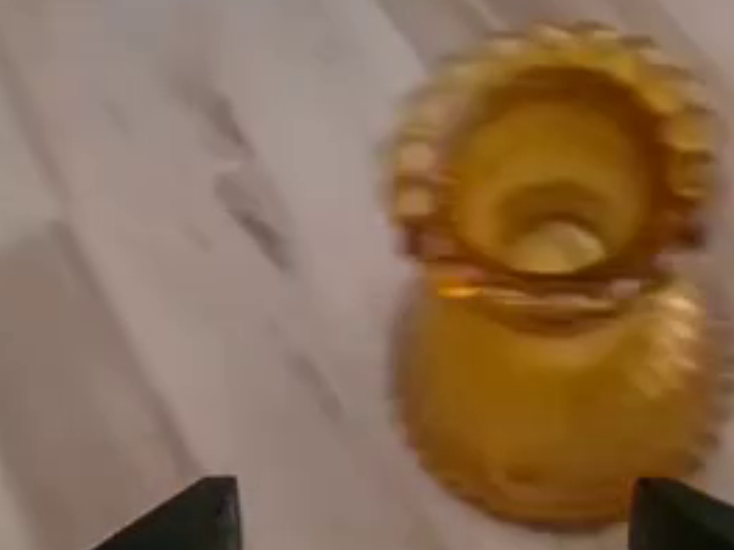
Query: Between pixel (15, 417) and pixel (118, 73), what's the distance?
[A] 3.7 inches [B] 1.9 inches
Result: A
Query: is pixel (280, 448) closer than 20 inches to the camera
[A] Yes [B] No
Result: A
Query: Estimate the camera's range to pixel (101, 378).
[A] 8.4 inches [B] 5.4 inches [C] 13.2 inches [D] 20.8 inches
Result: A
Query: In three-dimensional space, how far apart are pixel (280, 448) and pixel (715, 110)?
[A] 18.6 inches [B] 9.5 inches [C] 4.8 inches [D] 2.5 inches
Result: C
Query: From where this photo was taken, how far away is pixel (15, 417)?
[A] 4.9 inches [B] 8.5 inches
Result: B
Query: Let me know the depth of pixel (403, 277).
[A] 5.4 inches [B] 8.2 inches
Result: B
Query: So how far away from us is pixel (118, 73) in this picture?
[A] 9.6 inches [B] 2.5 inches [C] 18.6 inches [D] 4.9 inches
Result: A
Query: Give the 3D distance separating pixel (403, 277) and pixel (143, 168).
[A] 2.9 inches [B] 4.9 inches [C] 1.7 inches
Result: A
